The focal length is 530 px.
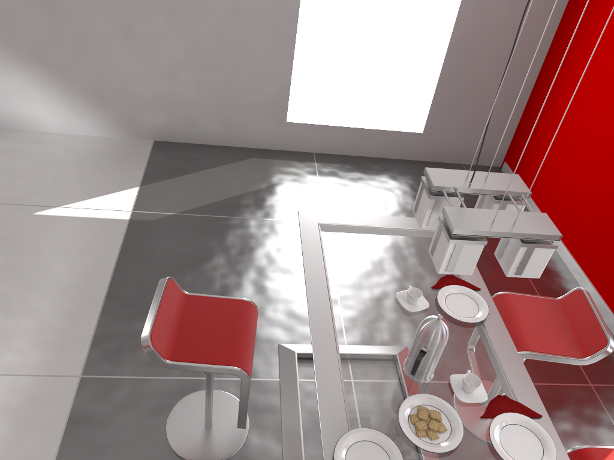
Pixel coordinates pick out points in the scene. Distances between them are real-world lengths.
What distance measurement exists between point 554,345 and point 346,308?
107cm

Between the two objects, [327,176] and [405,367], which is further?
[327,176]

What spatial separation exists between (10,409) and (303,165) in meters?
3.04

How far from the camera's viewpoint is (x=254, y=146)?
500 centimetres

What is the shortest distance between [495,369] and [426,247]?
2.28ft

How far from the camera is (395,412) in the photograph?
1.75 m

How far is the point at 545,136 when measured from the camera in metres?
4.60

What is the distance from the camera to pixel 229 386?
2921 mm

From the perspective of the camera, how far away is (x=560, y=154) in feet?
14.4

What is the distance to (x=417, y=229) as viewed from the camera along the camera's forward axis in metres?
2.59

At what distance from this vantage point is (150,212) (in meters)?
4.04

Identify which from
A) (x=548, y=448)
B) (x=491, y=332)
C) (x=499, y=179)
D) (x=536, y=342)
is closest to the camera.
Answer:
(x=499, y=179)

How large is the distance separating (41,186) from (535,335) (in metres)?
3.62

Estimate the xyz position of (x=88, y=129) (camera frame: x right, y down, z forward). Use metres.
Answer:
(-1.96, -0.90, 4.78)

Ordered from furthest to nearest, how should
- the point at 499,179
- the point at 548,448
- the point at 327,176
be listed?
the point at 327,176
the point at 548,448
the point at 499,179

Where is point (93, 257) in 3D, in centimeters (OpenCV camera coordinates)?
(-144, 18, 358)

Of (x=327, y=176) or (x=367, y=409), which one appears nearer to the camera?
(x=367, y=409)

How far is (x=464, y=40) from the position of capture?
4.53 meters

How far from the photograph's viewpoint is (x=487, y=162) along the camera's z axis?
5.31 meters

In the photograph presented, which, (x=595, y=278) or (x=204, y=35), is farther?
(x=204, y=35)

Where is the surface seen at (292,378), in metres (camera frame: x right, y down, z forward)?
(-0.08, 0.83, 2.97)

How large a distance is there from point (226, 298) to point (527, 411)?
1308 millimetres

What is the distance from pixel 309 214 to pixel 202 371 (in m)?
0.89
